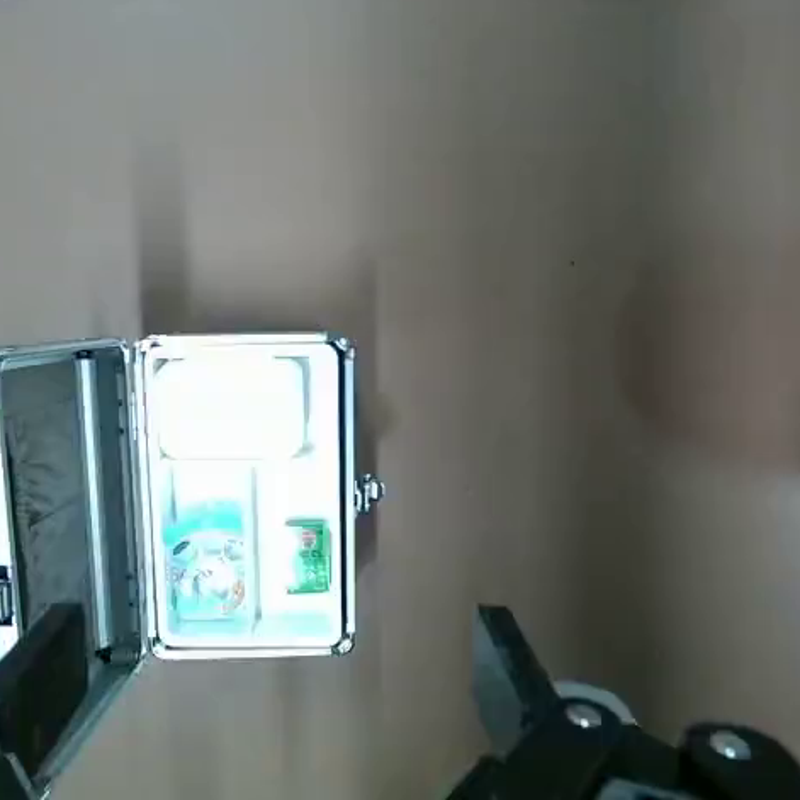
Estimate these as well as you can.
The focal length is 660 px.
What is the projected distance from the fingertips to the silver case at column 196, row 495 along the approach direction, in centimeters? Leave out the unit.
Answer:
36.8
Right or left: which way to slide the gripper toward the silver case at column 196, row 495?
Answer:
left
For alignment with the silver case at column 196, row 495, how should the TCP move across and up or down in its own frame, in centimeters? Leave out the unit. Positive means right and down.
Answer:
(-9.7, 7.2)
